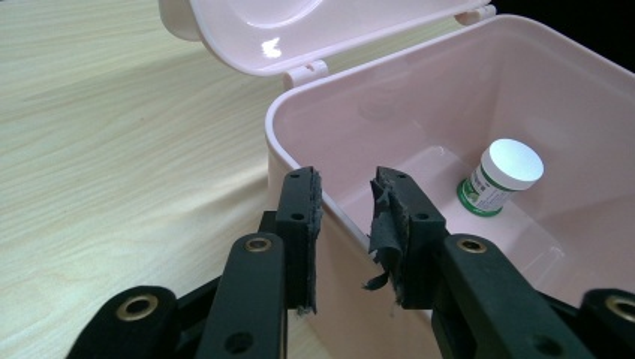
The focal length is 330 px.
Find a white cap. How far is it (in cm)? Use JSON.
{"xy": [509, 160], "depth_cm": 23.7}
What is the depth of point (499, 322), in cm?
5.0
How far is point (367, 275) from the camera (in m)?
0.091
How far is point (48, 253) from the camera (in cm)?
20.3
